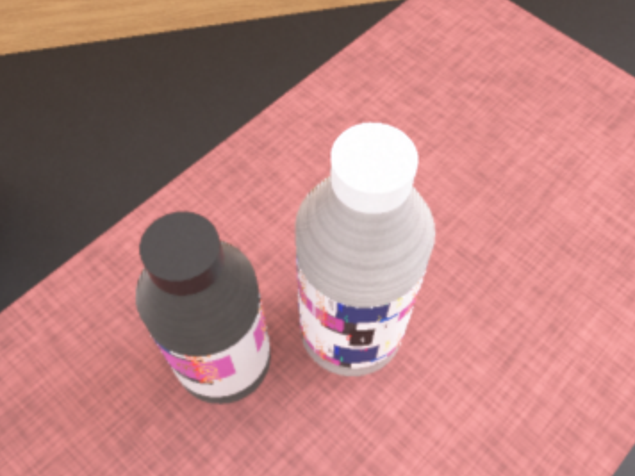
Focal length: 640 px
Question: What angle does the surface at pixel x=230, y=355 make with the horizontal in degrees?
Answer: 90 degrees

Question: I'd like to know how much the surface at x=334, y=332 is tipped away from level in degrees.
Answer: 90 degrees

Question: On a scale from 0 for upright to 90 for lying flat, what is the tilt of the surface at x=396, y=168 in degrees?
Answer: 90 degrees

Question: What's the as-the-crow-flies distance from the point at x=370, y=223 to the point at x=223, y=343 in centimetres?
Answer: 8.4 cm

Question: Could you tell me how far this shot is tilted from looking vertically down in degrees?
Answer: 30 degrees

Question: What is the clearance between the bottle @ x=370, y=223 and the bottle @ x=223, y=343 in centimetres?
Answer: 1.8 cm

